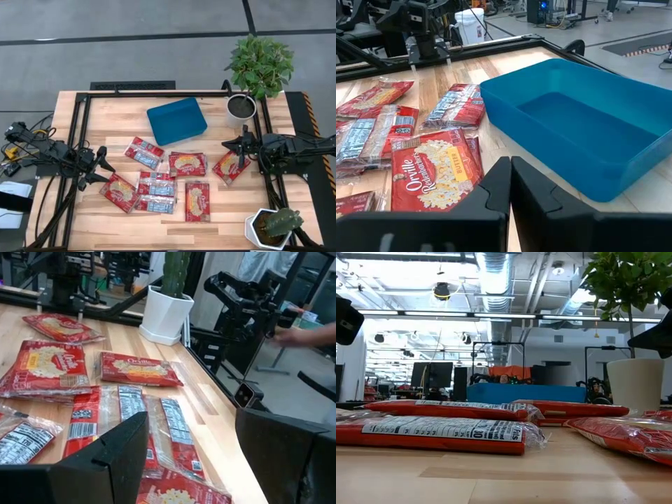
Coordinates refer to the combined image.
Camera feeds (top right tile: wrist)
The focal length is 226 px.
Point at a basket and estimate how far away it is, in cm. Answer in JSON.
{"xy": [598, 133], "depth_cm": 34.1}
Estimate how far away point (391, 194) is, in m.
0.27
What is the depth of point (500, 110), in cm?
33.2
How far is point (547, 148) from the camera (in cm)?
28.1
